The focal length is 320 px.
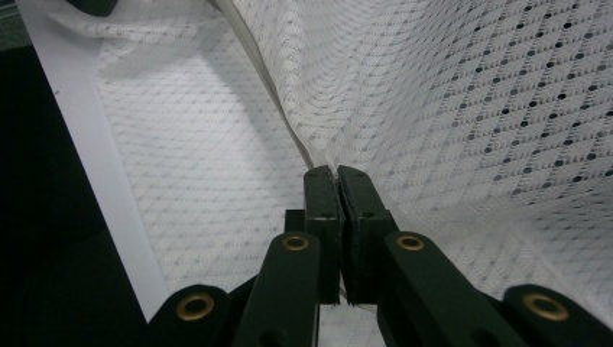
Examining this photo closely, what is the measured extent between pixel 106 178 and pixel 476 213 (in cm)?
16.6

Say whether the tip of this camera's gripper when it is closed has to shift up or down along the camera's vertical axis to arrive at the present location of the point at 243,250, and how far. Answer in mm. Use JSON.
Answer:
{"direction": "down", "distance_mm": 27}

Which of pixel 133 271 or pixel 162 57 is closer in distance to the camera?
pixel 133 271

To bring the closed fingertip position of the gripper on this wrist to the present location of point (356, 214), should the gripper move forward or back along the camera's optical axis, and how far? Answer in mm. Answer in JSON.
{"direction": "back", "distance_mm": 35}

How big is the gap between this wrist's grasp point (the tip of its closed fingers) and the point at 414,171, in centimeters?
5.5

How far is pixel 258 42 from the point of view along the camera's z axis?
0.176 m

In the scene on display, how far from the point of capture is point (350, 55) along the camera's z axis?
0.186 meters

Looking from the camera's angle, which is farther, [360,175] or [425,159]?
[425,159]

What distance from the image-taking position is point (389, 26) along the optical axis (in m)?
0.190

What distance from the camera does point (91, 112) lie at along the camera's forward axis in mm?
157

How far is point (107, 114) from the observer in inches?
6.20

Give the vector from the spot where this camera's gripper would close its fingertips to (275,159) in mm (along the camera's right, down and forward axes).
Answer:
(-24, -13, 50)

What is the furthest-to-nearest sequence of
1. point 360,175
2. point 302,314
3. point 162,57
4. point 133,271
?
1. point 162,57
2. point 133,271
3. point 360,175
4. point 302,314

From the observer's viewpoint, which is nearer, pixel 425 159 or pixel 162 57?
pixel 425 159

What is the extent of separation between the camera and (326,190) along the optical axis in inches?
3.54

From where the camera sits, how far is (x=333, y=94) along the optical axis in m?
0.171

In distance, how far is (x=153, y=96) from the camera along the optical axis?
0.168 metres

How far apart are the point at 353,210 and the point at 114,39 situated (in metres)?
0.176

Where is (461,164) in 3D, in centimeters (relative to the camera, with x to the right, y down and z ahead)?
(6.9, -0.4, 13.9)

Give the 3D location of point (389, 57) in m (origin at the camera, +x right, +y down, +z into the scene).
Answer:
(0.049, -0.068, 0.183)

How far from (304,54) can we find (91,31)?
0.399 ft

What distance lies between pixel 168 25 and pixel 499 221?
0.201m

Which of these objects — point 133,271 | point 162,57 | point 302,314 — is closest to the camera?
point 302,314

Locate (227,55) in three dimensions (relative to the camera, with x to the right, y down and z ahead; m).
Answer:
(-0.046, -0.069, 0.184)

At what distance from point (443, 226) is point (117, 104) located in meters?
0.169

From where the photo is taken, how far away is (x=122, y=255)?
130 mm

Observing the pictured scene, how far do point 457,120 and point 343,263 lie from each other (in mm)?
99
